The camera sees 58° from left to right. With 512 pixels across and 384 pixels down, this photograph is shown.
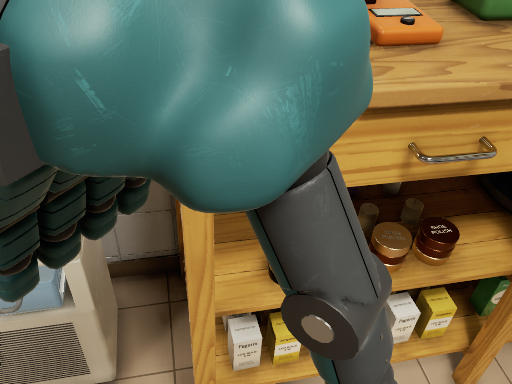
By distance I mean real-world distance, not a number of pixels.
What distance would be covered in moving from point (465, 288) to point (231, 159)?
1276 millimetres

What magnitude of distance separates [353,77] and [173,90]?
49 millimetres

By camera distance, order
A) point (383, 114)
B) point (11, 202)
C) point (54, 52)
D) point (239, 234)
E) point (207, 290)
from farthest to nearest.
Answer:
point (239, 234)
point (207, 290)
point (383, 114)
point (11, 202)
point (54, 52)

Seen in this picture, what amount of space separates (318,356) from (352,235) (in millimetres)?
54

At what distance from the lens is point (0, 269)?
21.9 cm

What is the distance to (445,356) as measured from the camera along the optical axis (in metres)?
1.217

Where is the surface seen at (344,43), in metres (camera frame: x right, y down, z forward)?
(0.022, -0.036, 0.114)

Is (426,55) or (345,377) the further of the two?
(426,55)

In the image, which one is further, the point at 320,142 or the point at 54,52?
the point at 320,142

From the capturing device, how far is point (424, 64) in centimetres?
55.0

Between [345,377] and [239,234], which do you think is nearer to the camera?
[345,377]

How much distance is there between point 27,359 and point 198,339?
0.463 m

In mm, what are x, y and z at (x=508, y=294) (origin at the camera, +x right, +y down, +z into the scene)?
(512, 208, 943)

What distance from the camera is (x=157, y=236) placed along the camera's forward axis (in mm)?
1295

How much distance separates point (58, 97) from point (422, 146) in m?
0.553

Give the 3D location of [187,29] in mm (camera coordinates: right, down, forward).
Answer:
(-16, -38, 110)

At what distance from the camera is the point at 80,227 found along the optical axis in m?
0.281

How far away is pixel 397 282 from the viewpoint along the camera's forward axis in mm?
874

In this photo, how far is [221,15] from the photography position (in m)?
0.110

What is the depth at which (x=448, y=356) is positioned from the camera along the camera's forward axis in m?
1.217

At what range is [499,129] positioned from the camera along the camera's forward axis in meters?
0.597

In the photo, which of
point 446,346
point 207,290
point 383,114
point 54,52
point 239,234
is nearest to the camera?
point 54,52

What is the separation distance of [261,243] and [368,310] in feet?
0.146
